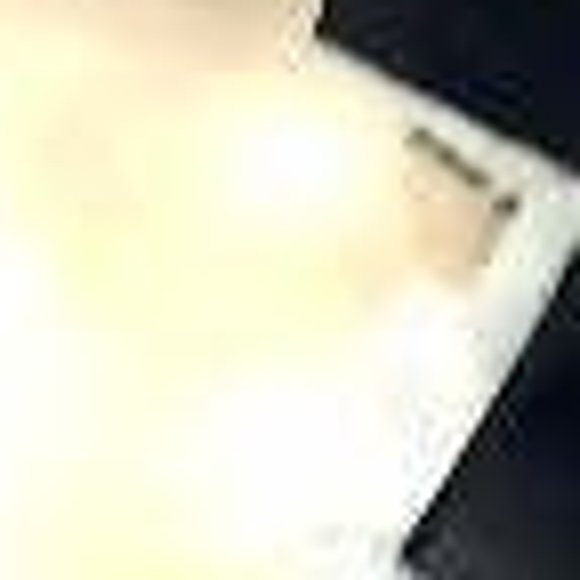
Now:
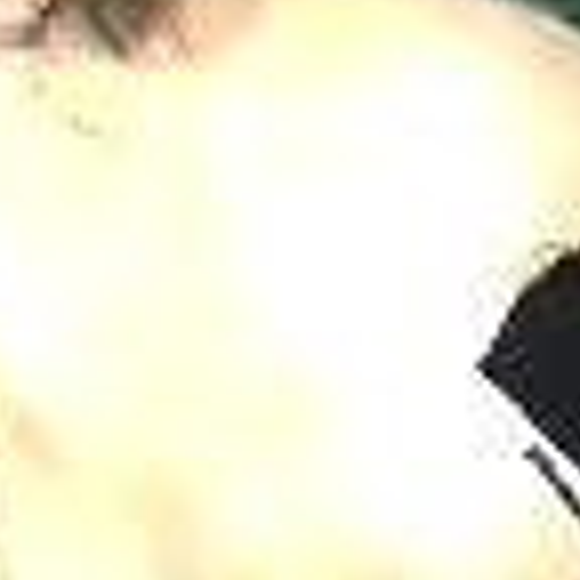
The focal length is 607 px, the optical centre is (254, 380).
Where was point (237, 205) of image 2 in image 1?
out of view
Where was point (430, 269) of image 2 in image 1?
out of view
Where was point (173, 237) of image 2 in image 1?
out of view
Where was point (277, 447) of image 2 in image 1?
out of view
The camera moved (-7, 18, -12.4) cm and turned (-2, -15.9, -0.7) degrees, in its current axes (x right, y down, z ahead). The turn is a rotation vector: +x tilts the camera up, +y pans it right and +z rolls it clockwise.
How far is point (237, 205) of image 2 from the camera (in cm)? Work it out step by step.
In image 1: out of view, so can't triangulate
Depth by eye ≈ 30.9 cm
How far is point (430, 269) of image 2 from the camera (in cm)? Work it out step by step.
In image 1: out of view, so can't triangulate
Depth by eye ≈ 25.9 cm
